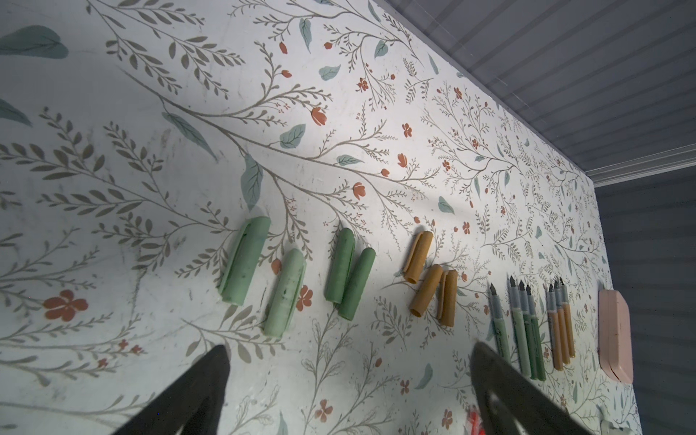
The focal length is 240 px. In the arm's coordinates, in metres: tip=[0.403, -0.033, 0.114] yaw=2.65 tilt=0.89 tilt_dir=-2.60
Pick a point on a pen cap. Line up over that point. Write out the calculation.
Pen cap: pixel (245, 254)
Going straight down, the gripper lands at: (280, 327)
Offset right in the picture ≈ -0.028 m
Offset up in the picture ≈ 0.044 m
Picture right, in the arm's axes = (cos(yaw), sin(yaw)) = (cos(2.65), sin(2.65)) = (-0.882, 0.472)
Picture up, in the arm's axes = (-sin(yaw), cos(yaw)) = (-0.472, -0.882)
Move = offset right · picture right + offset up · picture up = -0.028 · (-0.882, 0.472) + 0.044 · (-0.472, -0.882) = (0.004, -0.052) m
Target = tip + move = (0.403, -0.033) + (0.004, -0.052) = (0.407, -0.085) m
Distance to move = √(0.004² + (-0.052)²) = 0.052 m
Lined up before moving (within 0.02 m)? 0.052 ≥ 0.02, so no
